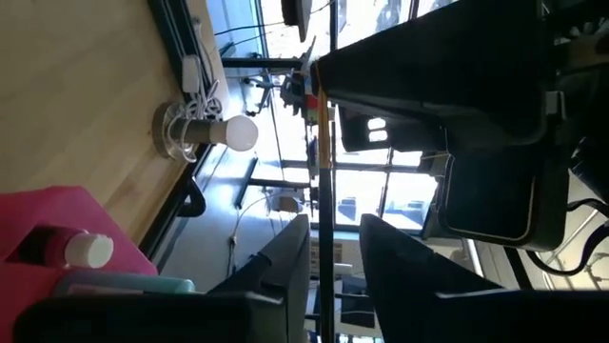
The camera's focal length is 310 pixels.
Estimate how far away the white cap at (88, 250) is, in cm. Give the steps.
Physical size ~ 2.6 cm
Edge pixels: (87, 266), (90, 233)
Apparent size = sqrt((90 - 87)**2 + (266 - 233)**2) = 33 px
Distance = focal length * physical size / apparent size = 310 * 2.6 / 33 = 24.4 cm
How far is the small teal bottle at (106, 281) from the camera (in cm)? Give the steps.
Physical size ~ 13.7 cm
Edge pixels: (57, 283), (190, 280)
Apparent size = sqrt((190 - 57)**2 + (283 - 280)**2) = 133 px
Distance = focal length * physical size / apparent size = 310 * 13.7 / 133 = 31.9 cm
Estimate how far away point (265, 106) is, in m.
3.69
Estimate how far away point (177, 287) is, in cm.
31.2
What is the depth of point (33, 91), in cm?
28.9
